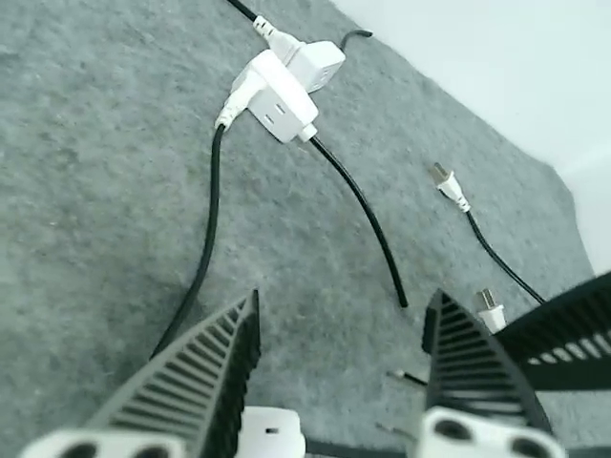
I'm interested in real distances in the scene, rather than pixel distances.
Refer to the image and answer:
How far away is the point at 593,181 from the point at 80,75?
71.4 centimetres

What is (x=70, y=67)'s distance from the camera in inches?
8.12

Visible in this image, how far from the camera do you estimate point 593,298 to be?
0.100m

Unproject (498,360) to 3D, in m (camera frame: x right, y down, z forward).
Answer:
(0.040, 0.027, 0.088)

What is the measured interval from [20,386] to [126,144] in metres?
0.115

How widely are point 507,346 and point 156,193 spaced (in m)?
0.164

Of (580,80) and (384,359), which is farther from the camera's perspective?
(580,80)

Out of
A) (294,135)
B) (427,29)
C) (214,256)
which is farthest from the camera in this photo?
(427,29)

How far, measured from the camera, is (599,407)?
1.397 feet

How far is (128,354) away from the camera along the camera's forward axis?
0.169 metres

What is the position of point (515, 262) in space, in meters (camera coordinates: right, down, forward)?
(0.217, 0.034, 0.444)

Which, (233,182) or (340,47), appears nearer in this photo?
(233,182)

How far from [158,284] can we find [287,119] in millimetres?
134

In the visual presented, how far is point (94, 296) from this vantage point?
0.171 m

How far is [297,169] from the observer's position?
284 mm

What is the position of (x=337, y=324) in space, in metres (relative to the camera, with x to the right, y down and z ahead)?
(0.019, 0.055, 0.248)

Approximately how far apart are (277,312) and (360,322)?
0.205ft

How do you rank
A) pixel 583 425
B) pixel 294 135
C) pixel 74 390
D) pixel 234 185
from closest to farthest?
pixel 74 390
pixel 234 185
pixel 294 135
pixel 583 425

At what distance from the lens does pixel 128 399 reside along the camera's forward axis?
78mm

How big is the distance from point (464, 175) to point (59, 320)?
1.332 ft

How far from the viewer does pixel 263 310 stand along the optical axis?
8.64 inches

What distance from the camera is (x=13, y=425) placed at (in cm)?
13.8

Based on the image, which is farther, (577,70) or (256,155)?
(577,70)
